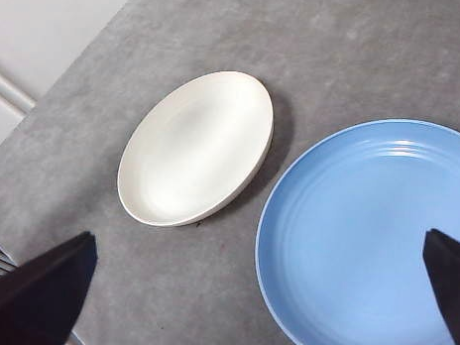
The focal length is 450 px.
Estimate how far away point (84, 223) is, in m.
0.534
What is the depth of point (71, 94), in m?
0.731
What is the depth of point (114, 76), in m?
0.701
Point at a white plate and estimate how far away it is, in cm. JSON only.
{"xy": [197, 148], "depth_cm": 50.8}
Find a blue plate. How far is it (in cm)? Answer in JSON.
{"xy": [391, 243], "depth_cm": 34.1}
